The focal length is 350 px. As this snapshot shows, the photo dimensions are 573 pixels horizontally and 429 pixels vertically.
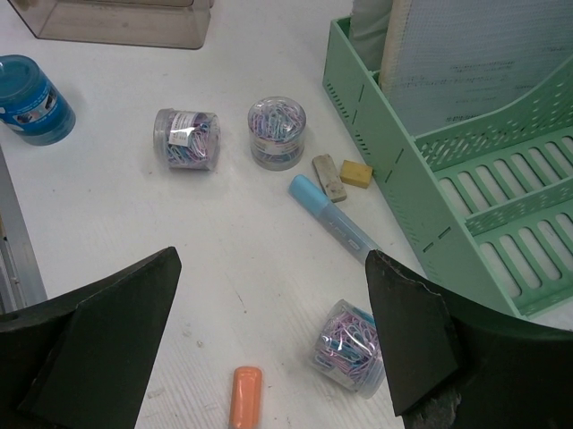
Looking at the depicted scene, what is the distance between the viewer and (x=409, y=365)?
101 millimetres

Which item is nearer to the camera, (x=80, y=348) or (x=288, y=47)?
(x=80, y=348)

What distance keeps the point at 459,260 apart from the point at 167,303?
23.3 centimetres

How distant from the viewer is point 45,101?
35.9 cm

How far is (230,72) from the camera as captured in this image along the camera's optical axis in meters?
0.44

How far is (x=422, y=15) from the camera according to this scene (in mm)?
279

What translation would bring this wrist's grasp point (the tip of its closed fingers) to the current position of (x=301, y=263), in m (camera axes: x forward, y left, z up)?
(0.193, -0.020, -0.026)

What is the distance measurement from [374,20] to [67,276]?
15.67 inches

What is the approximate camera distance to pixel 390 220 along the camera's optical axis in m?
0.36

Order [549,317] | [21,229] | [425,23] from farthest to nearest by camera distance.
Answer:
[21,229] > [549,317] > [425,23]

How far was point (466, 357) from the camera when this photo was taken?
0.232ft

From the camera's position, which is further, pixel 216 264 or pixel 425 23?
pixel 216 264

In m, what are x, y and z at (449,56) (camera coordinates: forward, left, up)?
(0.314, -0.147, 0.147)

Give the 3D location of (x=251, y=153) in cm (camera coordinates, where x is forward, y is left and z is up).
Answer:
(39.4, 4.0, 7.5)

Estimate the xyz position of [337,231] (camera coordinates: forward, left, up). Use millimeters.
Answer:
(344, -50, -12)

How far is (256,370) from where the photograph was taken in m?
0.29

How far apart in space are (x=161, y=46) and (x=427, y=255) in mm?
419

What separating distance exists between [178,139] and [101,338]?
27.6cm

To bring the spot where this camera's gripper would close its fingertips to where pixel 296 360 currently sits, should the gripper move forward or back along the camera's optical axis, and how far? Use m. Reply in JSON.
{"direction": "forward", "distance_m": 0.156}

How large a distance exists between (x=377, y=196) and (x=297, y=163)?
0.09 metres

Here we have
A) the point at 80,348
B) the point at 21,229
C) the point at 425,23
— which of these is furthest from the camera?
the point at 21,229

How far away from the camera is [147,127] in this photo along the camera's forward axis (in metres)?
0.41

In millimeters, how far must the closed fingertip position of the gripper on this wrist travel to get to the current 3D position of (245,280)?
192

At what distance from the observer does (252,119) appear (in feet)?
1.15

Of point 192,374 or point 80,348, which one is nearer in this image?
point 80,348

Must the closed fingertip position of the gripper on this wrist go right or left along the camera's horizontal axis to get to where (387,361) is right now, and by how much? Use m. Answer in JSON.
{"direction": "right", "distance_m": 0.041}
